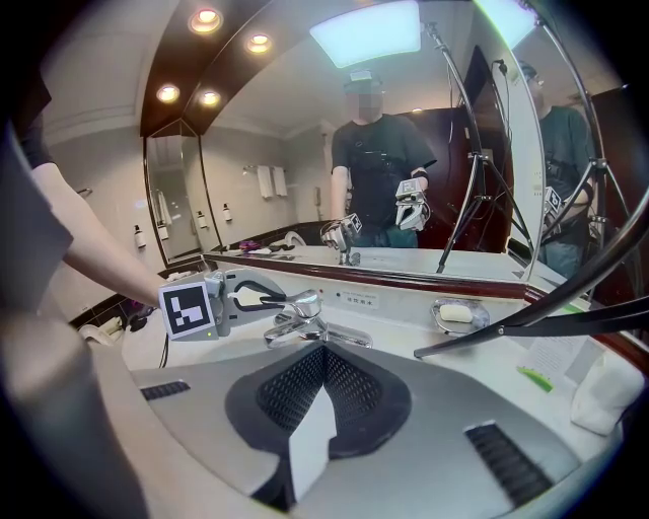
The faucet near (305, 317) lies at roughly 29.9 centimetres from the camera.
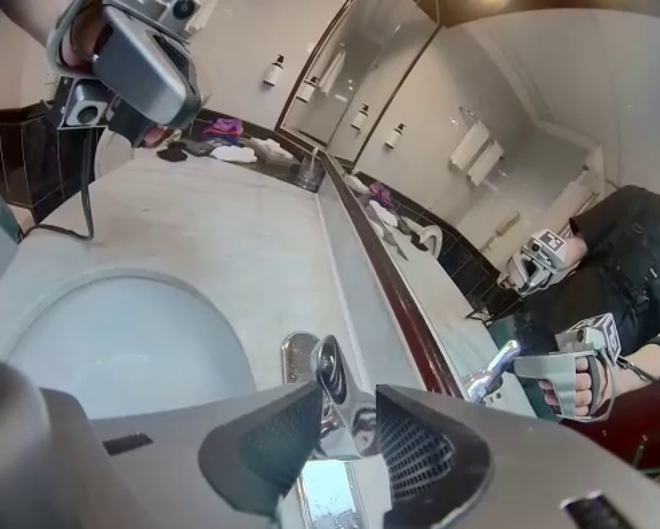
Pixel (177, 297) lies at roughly 24.2 centimetres from the camera.
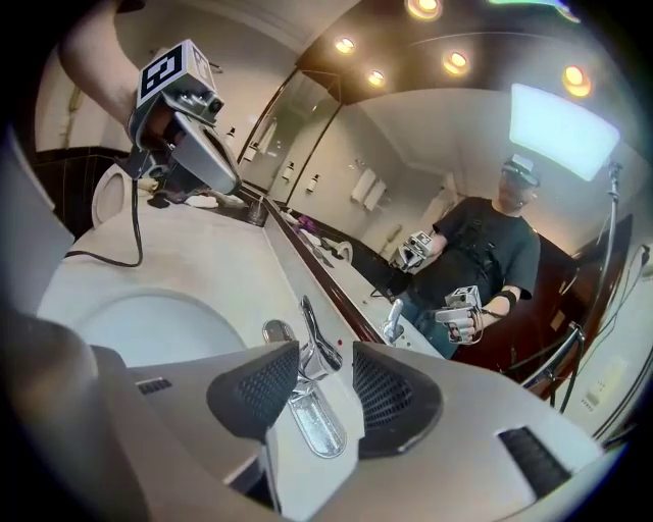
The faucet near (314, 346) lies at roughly 17.6 centimetres from the camera.
